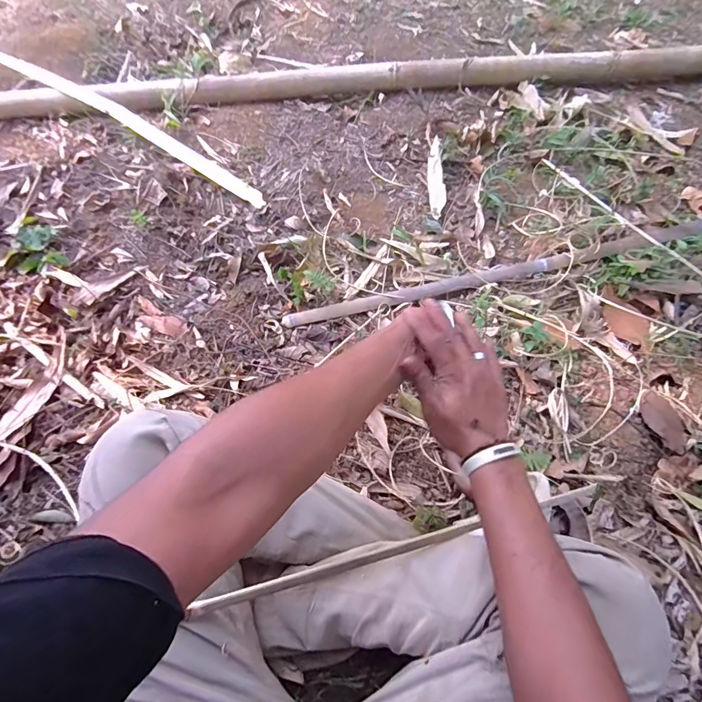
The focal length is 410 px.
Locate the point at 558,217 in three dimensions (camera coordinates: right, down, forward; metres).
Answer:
(0.456, -0.294, 0.900)

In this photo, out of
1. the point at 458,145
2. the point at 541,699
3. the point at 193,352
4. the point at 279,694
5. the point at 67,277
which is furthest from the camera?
the point at 458,145

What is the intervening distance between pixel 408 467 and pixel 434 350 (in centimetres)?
30.2

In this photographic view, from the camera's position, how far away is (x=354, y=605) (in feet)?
1.54

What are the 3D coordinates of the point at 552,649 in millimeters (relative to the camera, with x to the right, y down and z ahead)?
(142, 210, 289)

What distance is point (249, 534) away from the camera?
0.27 metres

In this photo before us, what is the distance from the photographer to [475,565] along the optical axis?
1.416 ft

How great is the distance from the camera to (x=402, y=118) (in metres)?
1.12

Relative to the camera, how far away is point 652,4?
1456 millimetres

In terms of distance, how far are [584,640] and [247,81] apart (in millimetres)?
1343

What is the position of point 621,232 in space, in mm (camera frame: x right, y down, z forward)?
(586, -257, 888)

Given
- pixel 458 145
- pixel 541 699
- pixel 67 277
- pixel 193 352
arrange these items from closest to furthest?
pixel 541 699, pixel 193 352, pixel 67 277, pixel 458 145

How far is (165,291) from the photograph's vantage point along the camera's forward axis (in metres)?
0.85

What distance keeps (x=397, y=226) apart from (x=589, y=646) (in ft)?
2.54

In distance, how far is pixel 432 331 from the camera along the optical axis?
0.43 m

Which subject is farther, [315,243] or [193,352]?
[315,243]

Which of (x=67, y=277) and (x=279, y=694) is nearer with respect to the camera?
(x=279, y=694)

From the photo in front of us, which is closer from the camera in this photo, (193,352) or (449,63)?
(193,352)

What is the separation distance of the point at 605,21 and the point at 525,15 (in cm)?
26.4

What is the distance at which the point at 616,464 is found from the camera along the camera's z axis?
0.63 m

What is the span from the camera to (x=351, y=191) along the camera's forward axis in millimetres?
966

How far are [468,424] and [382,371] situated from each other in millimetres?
104

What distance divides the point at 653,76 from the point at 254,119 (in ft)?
3.84
